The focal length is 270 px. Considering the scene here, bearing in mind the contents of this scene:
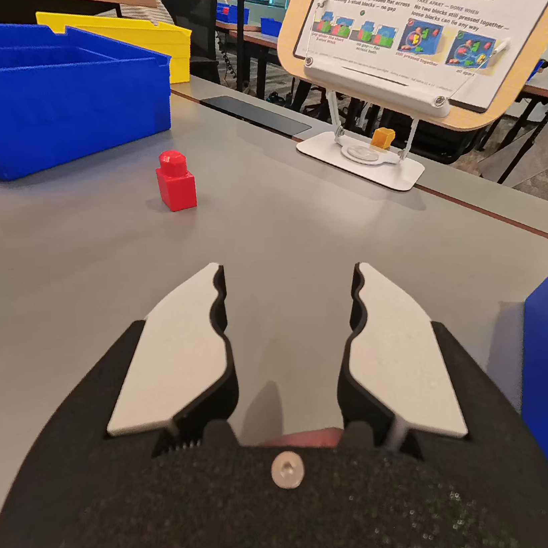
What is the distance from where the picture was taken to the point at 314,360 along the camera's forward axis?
207 millimetres

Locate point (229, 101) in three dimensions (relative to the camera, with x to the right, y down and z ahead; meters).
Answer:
(-0.104, -0.415, 0.675)

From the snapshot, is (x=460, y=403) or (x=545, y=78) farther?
(x=545, y=78)

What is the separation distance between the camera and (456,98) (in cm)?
33.7

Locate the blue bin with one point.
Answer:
(68,102)

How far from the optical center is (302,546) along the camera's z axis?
1.53 inches

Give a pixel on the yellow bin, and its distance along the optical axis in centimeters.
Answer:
[144, 36], 60.4 centimeters

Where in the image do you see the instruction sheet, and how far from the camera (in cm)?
(421, 5), 34.2 cm

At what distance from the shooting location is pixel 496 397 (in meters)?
0.061

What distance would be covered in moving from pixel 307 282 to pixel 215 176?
0.232 m

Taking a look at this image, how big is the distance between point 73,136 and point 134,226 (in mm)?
173

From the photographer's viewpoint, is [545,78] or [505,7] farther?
[545,78]

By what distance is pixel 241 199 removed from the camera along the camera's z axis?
0.364m

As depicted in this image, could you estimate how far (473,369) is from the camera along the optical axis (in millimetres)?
69

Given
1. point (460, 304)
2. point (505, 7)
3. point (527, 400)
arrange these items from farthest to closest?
1. point (505, 7)
2. point (460, 304)
3. point (527, 400)

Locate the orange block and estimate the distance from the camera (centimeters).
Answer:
[382, 137], 56.4 centimeters

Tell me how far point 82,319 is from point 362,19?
494mm

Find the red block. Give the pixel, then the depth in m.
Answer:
[176,182], 0.307 m

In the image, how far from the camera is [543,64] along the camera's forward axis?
7.146 ft

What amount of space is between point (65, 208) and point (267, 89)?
165.25 inches

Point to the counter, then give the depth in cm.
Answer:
[317,227], 33.9 cm

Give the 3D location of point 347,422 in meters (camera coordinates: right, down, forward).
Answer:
(0.047, 0.095, 0.166)

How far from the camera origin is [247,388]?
7.34 inches
